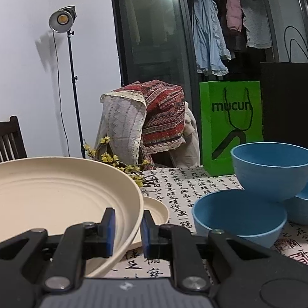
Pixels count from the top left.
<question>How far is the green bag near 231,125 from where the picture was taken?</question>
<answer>It's 65.1 cm away.</answer>
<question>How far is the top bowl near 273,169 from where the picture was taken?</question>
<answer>It's 29.3 cm away.</answer>
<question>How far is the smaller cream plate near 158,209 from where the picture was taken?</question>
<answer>It's 47.9 cm away.</answer>
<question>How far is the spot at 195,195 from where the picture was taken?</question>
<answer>It's 57.9 cm away.</answer>
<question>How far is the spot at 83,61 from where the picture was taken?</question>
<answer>It's 182.4 cm away.</answer>
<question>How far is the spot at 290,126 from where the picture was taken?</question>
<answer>It's 61.0 cm away.</answer>
